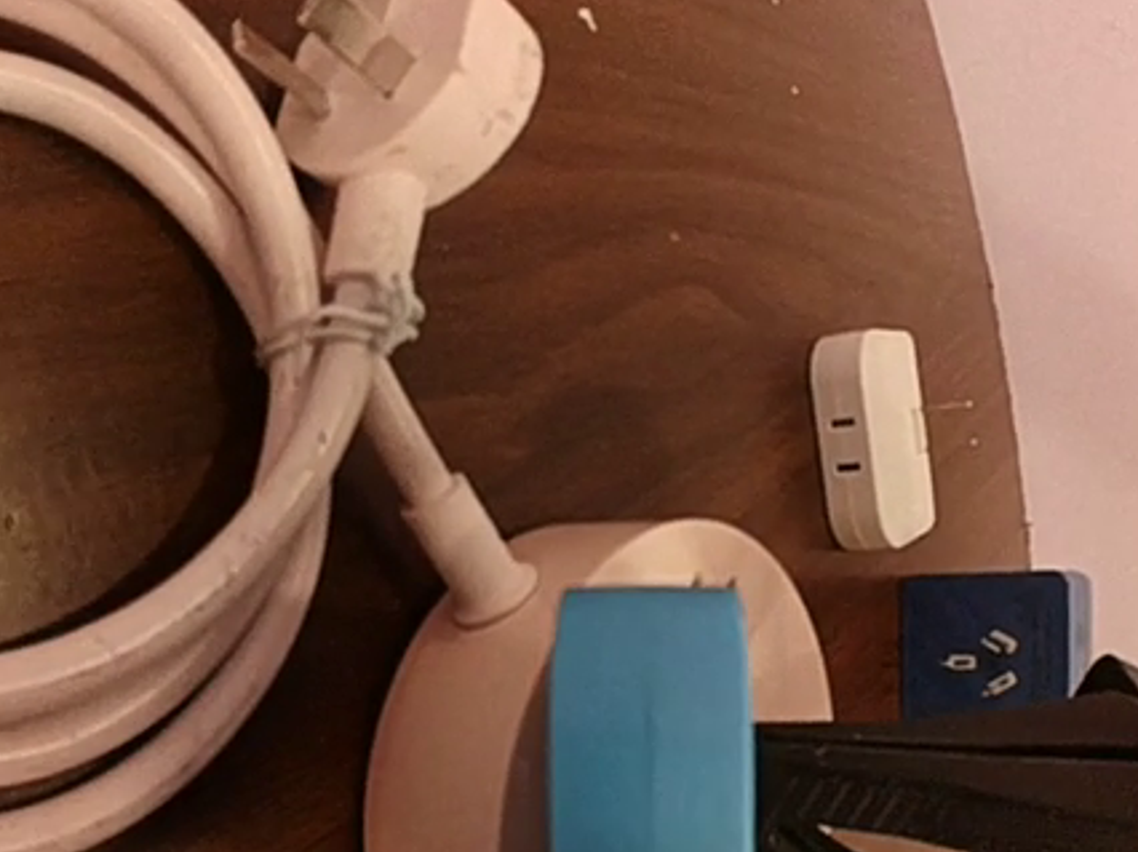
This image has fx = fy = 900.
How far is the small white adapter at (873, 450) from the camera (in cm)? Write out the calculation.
Physical size ≈ 6.2 cm
Edges: (859, 333), (886, 548)
Apparent size = √((886 − 859)² + (548 − 333)²) = 217 px
Distance from the camera = focal length × physical size / apparent size = 900 × 6.2 / 217 = 25.7 cm
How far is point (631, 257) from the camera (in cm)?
18.4
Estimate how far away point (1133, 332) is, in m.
0.457
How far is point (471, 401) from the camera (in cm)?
14.6
